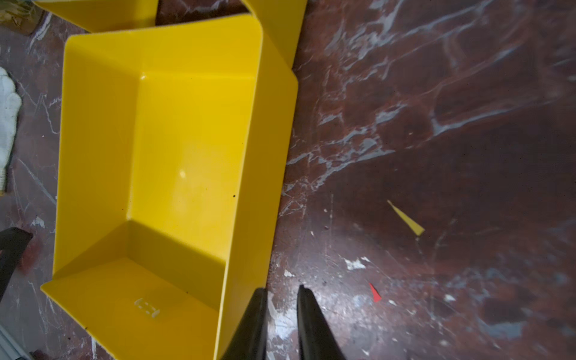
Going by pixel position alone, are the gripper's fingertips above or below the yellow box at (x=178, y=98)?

Below.

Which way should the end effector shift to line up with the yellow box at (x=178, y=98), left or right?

Left.

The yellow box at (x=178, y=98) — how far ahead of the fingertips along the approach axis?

5.5 inches.

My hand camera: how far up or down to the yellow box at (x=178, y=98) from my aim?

Up by 2.7 inches.

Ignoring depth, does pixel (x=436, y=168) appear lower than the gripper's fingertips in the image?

No.

